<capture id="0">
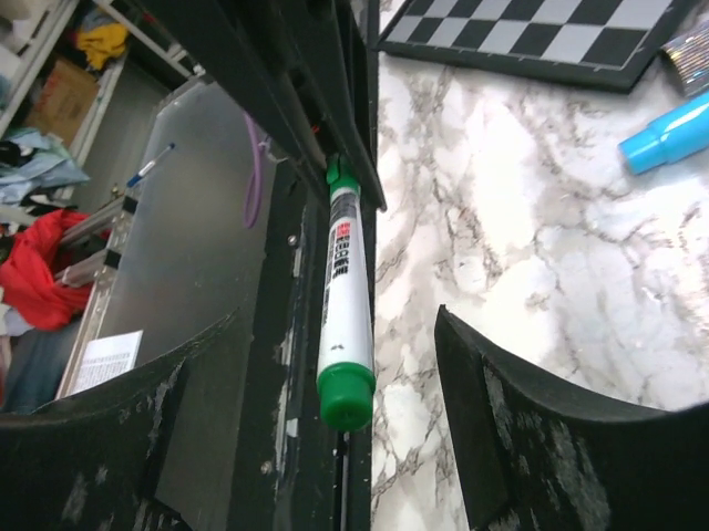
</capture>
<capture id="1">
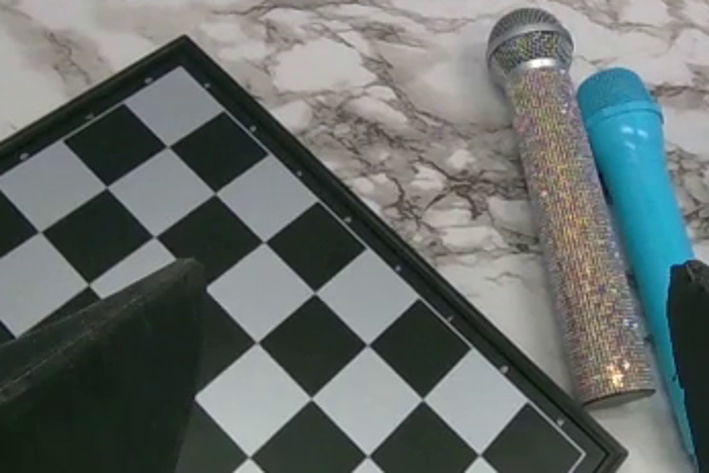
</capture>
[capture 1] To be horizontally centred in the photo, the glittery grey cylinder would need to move left.
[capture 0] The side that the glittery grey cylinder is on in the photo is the right.
